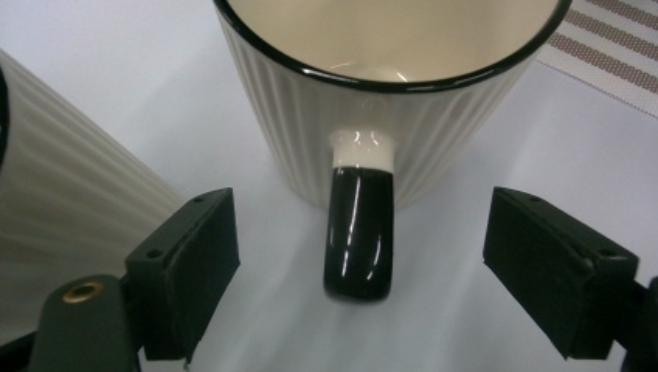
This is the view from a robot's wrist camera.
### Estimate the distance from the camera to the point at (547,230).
~0.070 meters

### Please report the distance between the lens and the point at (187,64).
~0.185 meters

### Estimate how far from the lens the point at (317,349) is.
~0.134 meters

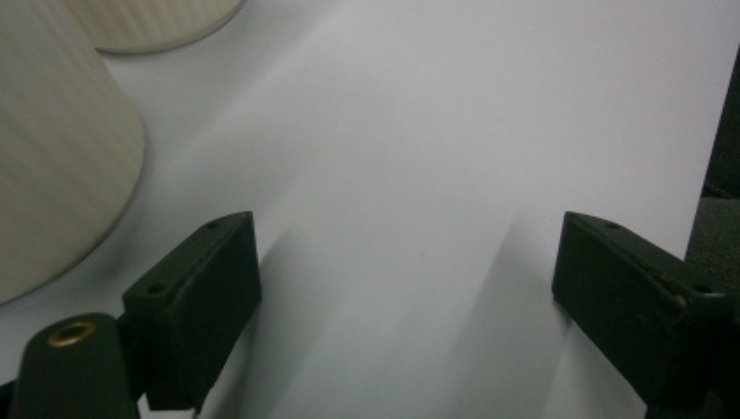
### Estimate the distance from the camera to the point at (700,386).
~0.061 meters

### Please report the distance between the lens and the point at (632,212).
~0.114 meters

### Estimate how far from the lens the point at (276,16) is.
~0.158 meters

